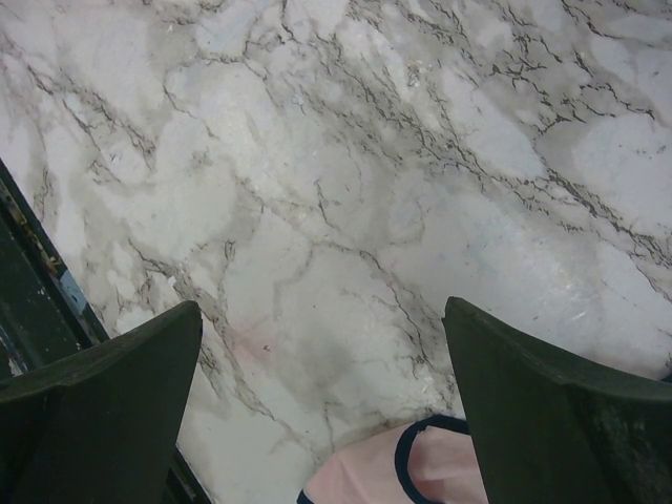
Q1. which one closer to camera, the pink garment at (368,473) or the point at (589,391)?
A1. the point at (589,391)

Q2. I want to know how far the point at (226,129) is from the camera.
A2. 261 millimeters

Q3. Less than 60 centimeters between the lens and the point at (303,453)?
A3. yes

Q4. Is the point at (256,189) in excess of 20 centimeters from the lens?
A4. yes

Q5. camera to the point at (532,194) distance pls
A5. 216 millimeters

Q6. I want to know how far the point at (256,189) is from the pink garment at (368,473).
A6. 183 millimeters

